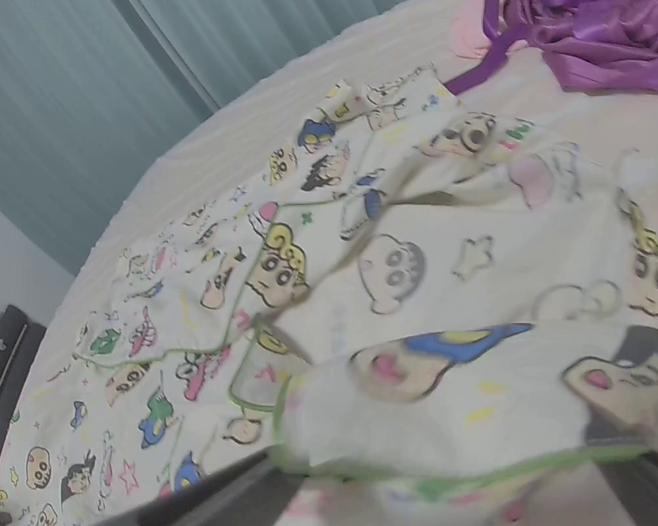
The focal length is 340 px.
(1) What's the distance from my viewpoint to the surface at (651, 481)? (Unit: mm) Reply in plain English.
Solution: Measured from the camera, the surface at (651, 481) is 43 mm away.
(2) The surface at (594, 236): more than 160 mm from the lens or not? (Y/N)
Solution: N
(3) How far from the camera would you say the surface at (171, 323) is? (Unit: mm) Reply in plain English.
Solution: From the lens, the surface at (171, 323) is about 265 mm away.
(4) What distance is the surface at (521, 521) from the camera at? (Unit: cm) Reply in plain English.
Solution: The camera sees the surface at (521, 521) at a depth of 7.3 cm.
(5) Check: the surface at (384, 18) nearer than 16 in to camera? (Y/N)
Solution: N
